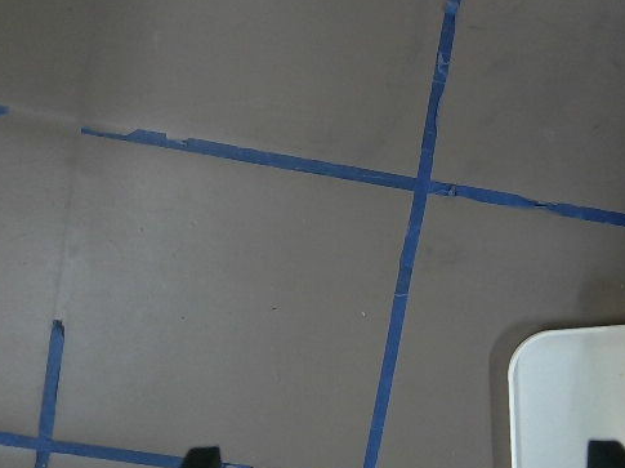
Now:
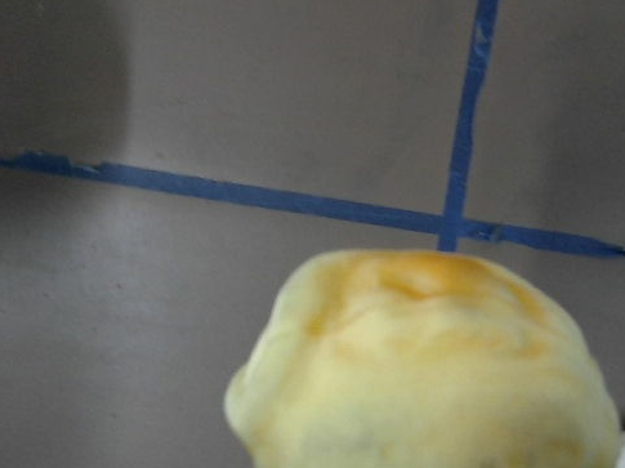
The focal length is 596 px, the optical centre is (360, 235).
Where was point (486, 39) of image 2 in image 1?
[445, 63]
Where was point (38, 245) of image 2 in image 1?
[140, 194]
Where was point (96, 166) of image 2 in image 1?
[184, 140]
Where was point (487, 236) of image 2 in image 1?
[447, 192]
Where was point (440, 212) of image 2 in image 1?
[415, 175]
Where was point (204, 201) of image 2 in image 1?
[256, 166]
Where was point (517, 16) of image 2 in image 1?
[464, 48]
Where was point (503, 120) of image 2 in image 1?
[456, 115]
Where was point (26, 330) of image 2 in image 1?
[126, 255]
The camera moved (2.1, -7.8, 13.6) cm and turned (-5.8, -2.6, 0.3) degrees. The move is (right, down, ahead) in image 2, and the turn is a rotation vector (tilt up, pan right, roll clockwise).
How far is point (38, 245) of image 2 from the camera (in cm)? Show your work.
Match in image 1: (140, 194)
Lens distortion: small
Corrected for the turn = (140, 194) rotated by (5.8, 2.6, -0.3) degrees = (167, 135)
Parallax in x = 167 - 38 = 129 px
Pixels from centre = 167 - 360 = -193 px
Depth = (focal length * move right - pixels from centre * move ahead) / parallax = (596 * 2.1 - (-193) * 13.6) / 129 = (1251.6 - (-2624.8)) / 129 = 3876.4 / 129 = 30.0 cm
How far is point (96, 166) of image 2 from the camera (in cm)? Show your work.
Match in image 1: (184, 140)
Lens distortion: small
Corrected for the turn = (184, 140) rotated by (5.8, 2.6, -0.3) degrees = (209, 79)
Parallax in x = 209 - 96 = 113 px
Pixels from centre = 209 - 360 = -151 px
Depth = (focal length * move right - pixels from centre * move ahead) / parallax = (596 * 2.1 - (-151) * 13.6) / 113 = (1251.6 - (-2053.6)) / 113 = 3305.2 / 113 = 29.2 cm
